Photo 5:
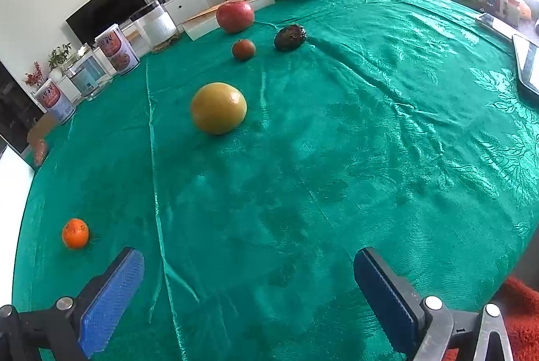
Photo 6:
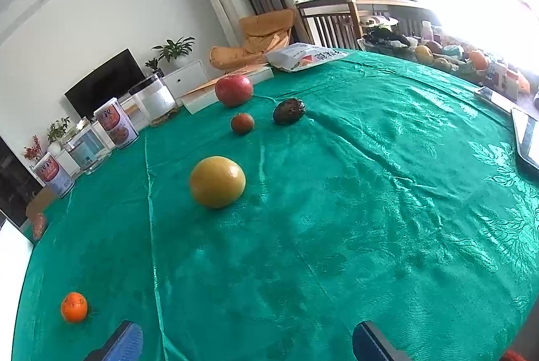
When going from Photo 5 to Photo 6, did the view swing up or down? up
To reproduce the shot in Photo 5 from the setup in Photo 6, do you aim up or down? down
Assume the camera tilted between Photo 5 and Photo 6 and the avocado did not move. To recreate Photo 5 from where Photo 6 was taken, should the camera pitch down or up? down
